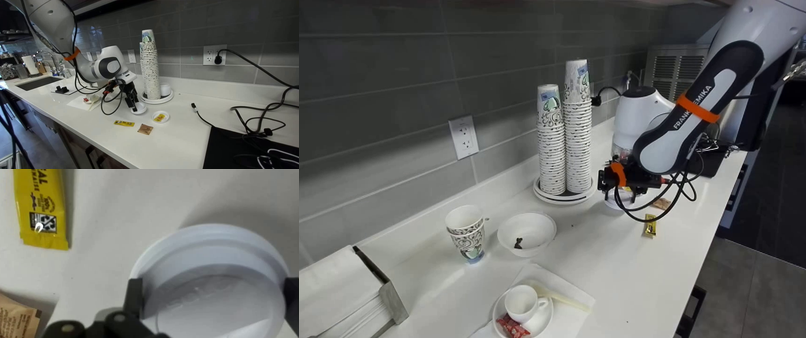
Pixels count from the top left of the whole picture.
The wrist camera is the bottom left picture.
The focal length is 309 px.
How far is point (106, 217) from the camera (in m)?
0.18
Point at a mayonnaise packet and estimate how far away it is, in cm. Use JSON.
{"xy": [40, 178], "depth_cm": 15.8}
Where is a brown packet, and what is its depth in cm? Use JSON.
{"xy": [4, 322], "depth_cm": 21.4}
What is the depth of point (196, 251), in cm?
14.9
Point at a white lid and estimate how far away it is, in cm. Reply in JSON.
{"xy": [223, 310], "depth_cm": 15.8}
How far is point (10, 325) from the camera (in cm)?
21.4
